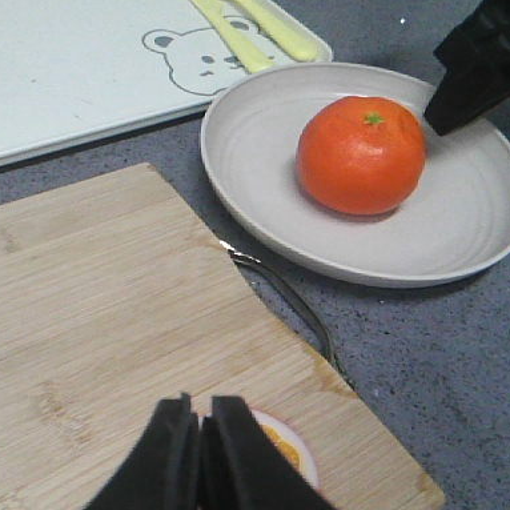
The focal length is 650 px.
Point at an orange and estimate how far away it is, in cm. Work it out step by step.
Position in the image: (362, 145)
Edge pixels: (298, 151), (424, 159)
Apparent size = √((424 − 298)² + (159 − 151)²) = 126 px
Real size ≈ 7.1 cm
Distance from the camera = focal length × real size / apparent size = 650 × 7.1 / 126 = 36.6 cm
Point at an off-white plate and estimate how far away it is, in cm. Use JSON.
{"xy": [466, 217], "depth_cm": 40.1}
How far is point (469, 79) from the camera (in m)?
0.384
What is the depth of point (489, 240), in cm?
37.3
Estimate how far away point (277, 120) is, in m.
0.443
